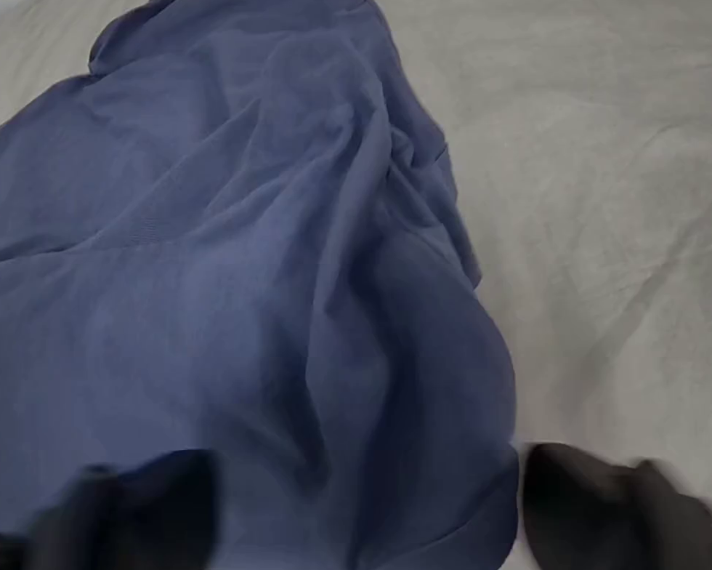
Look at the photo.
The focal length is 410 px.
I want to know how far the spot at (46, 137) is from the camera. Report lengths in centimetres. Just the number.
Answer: 25.2
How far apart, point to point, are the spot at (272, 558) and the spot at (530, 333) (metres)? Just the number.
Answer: 0.115
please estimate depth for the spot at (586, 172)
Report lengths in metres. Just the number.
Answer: 0.163
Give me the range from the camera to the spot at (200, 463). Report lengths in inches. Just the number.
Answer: 3.0
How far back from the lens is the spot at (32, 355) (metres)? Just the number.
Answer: 0.157
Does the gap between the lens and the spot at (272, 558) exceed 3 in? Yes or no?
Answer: Yes.
